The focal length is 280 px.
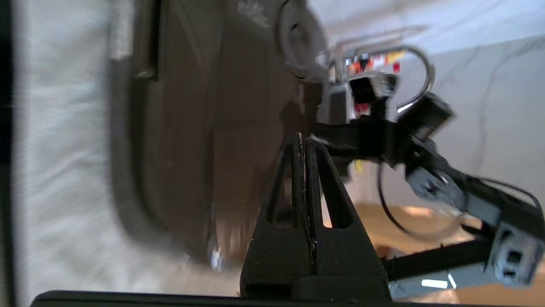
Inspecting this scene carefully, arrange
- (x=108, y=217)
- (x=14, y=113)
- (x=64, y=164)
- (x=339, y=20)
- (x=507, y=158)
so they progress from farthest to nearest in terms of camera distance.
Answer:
1. (x=507, y=158)
2. (x=339, y=20)
3. (x=108, y=217)
4. (x=64, y=164)
5. (x=14, y=113)

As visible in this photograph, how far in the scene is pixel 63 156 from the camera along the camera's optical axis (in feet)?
0.965

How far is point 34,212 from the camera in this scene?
275 millimetres

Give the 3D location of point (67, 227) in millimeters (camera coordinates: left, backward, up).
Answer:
(223, -296, -75)

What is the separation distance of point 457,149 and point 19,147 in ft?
3.389

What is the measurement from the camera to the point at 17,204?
0.265 meters

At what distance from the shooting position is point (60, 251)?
291 mm

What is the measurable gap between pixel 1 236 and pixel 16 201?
0.033 m

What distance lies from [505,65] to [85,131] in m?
1.033

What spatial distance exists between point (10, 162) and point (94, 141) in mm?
76

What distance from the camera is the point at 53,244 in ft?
0.938

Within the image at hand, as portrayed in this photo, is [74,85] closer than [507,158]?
Yes

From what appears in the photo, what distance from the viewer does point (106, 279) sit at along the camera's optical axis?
0.327 meters

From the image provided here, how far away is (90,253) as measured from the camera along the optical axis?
314 mm

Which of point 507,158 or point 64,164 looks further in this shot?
point 507,158

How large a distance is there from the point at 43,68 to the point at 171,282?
0.315 m

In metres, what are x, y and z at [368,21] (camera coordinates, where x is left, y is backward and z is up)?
(-0.260, -0.752, 0.374)

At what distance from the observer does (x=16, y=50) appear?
26.8 cm

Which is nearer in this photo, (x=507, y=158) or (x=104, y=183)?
(x=104, y=183)

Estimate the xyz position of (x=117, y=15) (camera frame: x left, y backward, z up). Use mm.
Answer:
(185, -326, 168)

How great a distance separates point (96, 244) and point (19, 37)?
0.752 ft

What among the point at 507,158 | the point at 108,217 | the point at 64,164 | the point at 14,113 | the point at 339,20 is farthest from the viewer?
the point at 507,158

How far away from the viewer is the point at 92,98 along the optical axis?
1.043 feet
